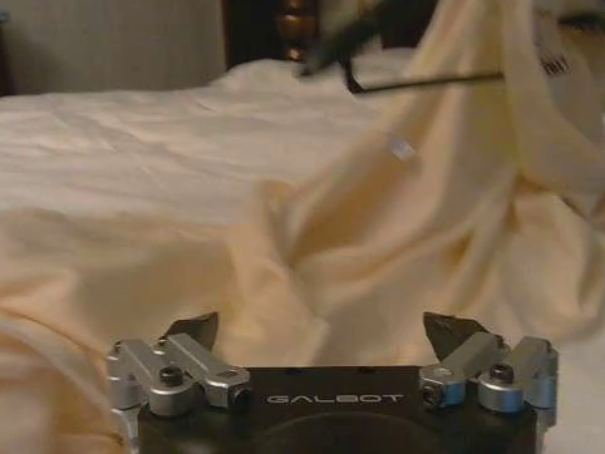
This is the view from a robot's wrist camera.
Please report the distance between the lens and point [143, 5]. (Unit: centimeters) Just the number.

343.5

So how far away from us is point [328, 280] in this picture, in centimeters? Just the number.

36.2

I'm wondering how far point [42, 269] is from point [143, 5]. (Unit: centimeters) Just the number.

369.5

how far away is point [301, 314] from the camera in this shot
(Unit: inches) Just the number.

11.2

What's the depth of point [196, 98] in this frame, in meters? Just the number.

1.429

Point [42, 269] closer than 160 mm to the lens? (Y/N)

N

